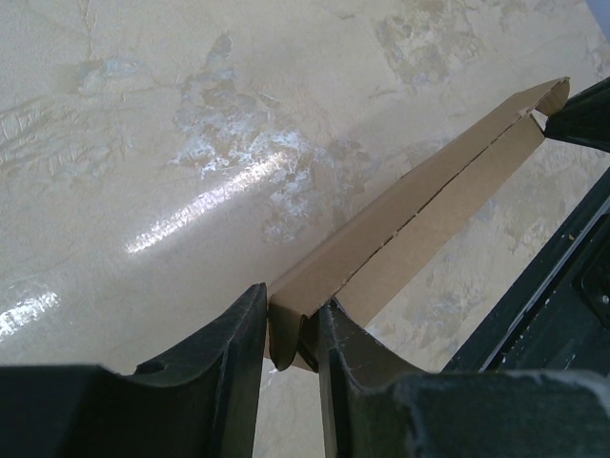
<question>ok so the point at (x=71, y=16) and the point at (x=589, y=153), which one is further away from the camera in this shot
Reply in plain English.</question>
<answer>I'd go with the point at (x=589, y=153).</answer>
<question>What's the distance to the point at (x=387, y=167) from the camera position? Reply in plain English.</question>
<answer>The camera is 13.3 inches from the point at (x=387, y=167).</answer>
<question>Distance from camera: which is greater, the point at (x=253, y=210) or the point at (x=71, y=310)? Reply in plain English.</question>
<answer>Looks like the point at (x=253, y=210).</answer>
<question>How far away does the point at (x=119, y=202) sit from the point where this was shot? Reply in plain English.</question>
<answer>It's 9.7 inches away.</answer>
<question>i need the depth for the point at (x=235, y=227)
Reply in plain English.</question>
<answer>About 10.8 inches from the camera.</answer>
